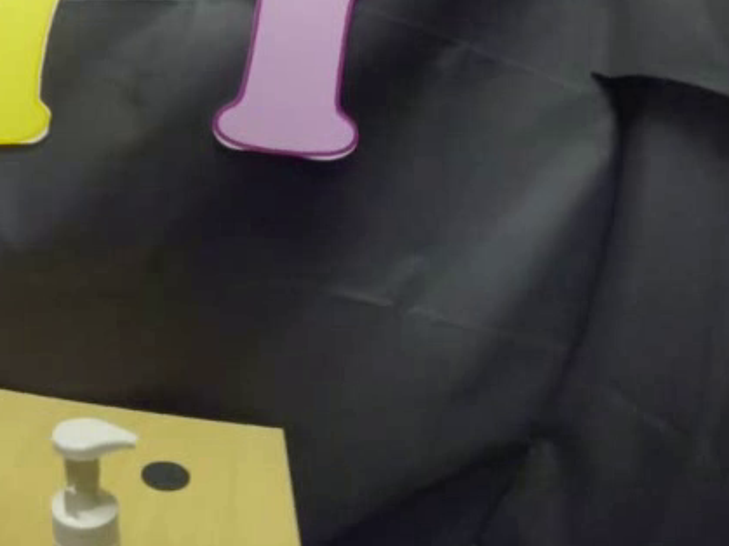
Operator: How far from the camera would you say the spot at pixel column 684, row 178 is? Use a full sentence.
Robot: The camera sees the spot at pixel column 684, row 178 at a depth of 72.1 centimetres.
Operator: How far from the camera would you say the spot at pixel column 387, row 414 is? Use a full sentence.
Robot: The camera sees the spot at pixel column 387, row 414 at a depth of 79.3 centimetres.
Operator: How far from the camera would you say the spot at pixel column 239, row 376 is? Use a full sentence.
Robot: The camera sees the spot at pixel column 239, row 376 at a depth of 73.9 centimetres.
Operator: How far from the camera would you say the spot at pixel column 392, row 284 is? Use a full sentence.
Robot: The camera sees the spot at pixel column 392, row 284 at a depth of 76.4 centimetres.
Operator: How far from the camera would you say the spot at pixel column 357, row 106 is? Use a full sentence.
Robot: The camera sees the spot at pixel column 357, row 106 at a depth of 69.2 centimetres.
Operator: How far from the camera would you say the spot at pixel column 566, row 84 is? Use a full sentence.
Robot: The camera sees the spot at pixel column 566, row 84 at a depth of 78.0 centimetres.
